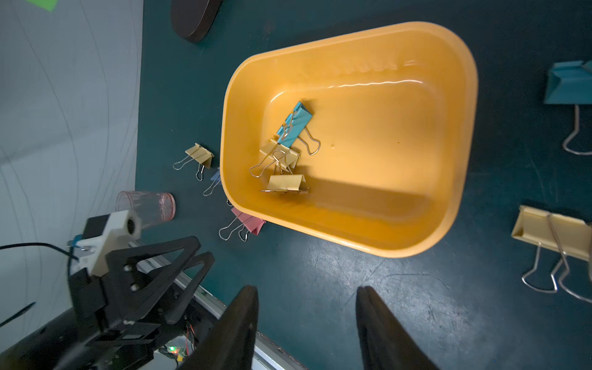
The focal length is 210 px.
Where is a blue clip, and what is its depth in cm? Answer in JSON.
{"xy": [297, 121], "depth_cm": 25.7}
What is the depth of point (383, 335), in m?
0.07
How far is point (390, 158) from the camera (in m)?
0.22
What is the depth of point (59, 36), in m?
0.41
